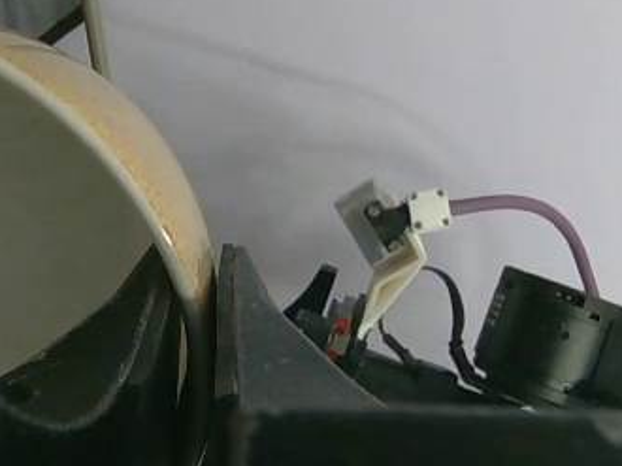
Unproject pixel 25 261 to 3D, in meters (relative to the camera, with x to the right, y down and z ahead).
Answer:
(-0.065, 0.007, 0.163)

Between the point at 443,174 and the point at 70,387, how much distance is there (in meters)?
0.46

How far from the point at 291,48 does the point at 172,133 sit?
10.7 centimetres

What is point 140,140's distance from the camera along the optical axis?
12.7 centimetres

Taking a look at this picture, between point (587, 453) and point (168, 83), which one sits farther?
point (168, 83)

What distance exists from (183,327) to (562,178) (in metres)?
0.45

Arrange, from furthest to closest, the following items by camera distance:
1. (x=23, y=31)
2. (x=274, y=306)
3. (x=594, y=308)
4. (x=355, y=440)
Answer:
(x=23, y=31)
(x=594, y=308)
(x=274, y=306)
(x=355, y=440)

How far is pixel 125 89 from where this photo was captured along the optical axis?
515mm

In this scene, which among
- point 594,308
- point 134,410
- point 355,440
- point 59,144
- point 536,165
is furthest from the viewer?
point 536,165

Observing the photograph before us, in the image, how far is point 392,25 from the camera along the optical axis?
1.570 ft

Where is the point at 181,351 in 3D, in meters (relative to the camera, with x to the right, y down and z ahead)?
(-0.016, 0.014, 0.090)

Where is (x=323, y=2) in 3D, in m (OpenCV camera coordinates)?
(0.008, -0.151, 0.477)

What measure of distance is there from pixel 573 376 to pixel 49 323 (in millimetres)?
266

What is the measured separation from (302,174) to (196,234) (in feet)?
1.32

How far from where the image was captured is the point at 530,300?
361 mm

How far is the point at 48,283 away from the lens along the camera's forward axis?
16.4 centimetres

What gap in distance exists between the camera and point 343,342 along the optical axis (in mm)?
346

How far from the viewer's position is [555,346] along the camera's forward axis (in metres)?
0.36

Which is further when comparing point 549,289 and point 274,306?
point 549,289

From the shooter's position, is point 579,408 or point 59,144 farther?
point 579,408

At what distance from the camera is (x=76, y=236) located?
157 mm

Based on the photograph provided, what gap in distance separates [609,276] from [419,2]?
23.0cm

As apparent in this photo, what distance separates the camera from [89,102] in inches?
4.59
